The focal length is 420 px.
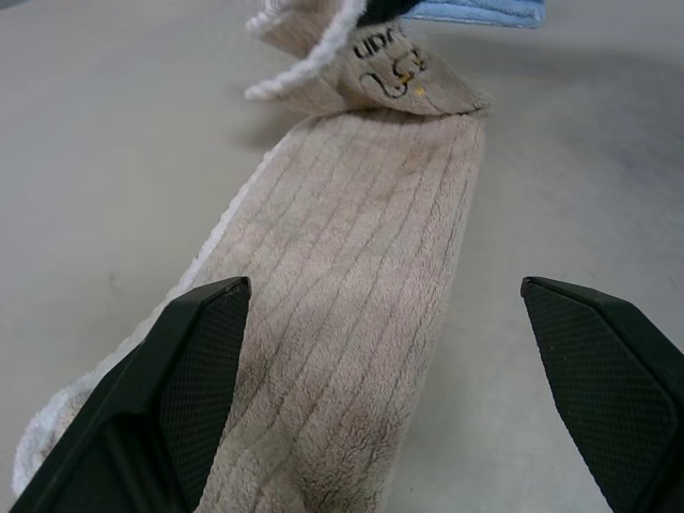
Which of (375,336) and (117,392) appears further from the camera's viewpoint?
(375,336)

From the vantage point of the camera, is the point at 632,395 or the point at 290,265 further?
the point at 290,265

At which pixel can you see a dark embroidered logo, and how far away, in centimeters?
(390, 70), 25.0 centimeters

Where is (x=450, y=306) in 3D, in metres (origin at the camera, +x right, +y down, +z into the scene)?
(0.047, 0.021, 0.183)

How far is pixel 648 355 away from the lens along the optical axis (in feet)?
0.21

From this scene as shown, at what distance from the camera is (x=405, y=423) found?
0.15 m

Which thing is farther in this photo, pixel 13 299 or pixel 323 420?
pixel 13 299

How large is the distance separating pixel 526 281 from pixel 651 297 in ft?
0.44

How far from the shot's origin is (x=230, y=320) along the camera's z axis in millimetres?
91

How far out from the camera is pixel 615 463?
7.0cm

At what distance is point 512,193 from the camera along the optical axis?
0.23 m

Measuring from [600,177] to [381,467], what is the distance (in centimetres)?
21.1

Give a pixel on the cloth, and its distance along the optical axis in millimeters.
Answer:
[364, 245], 198 millimeters

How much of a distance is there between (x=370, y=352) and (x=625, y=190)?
18.6cm

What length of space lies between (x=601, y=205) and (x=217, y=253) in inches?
8.14

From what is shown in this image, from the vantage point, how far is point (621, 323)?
0.236 feet

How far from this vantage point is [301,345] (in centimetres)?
16.1

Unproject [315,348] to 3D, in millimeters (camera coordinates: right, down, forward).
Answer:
(-10, 34, 161)

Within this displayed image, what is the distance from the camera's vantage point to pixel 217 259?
196 mm
